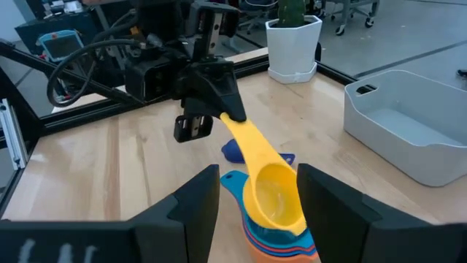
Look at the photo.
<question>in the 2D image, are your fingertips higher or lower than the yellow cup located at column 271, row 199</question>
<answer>higher</answer>
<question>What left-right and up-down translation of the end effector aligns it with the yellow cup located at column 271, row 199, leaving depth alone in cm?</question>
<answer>right: 2.7 centimeters, then down: 9.1 centimeters</answer>
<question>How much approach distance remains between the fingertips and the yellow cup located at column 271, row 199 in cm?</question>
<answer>approx. 10.3 centimeters</answer>
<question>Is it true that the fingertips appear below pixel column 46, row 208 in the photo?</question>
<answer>no</answer>
